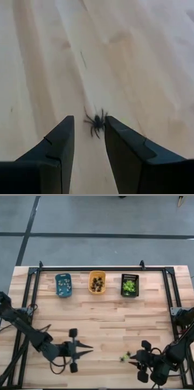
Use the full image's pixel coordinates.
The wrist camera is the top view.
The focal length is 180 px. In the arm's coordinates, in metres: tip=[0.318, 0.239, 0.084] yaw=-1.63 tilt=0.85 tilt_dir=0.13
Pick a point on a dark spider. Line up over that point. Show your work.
Dark spider: pixel (95, 123)
Spot straight below the gripper: (103, 151)
Gap right in the picture ≈ -0.008 m
Gap up in the picture ≈ 0.032 m
Picture right, in the arm's axes = (cos(yaw), sin(yaw)) = (cos(-1.63), sin(-1.63)) = (-0.059, -0.998)
Picture up, in the arm's axes = (-sin(yaw), cos(yaw)) = (0.998, -0.059)
Move = gap right · picture right + gap up · picture up = -0.008 · (-0.059, -0.998) + 0.032 · (0.998, -0.059) = (0.032, 0.006) m
Target = tip + move = (0.318, 0.239) + (0.032, 0.006) = (0.350, 0.245) m
Distance to move = √(0.032² + 0.006²) = 0.033 m
Lined up before the move (within 0.02 m)? 0.033 ≥ 0.02, so no
